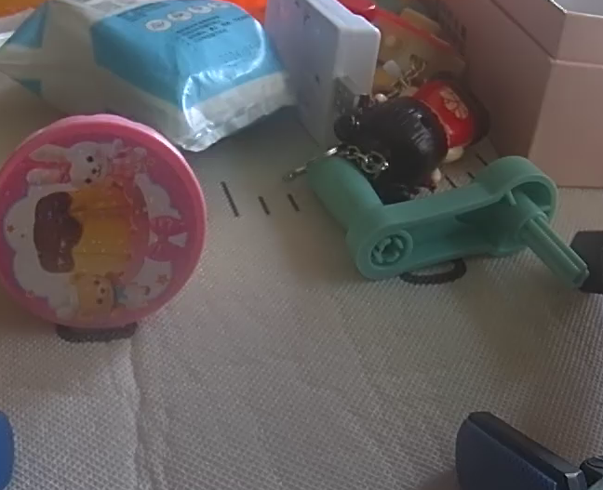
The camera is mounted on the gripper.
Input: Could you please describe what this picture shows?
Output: The picture shows assorted small items on a pale textured cloth, including a round pink case with cartoon animals, a teal crank handle, a blue and white soft pack, a doll keychain and a pink box.
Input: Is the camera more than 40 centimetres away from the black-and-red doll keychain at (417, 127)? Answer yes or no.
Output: No.
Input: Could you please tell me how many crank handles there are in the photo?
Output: There is one crank handle.
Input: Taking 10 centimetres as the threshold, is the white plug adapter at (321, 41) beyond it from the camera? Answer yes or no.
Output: Yes.
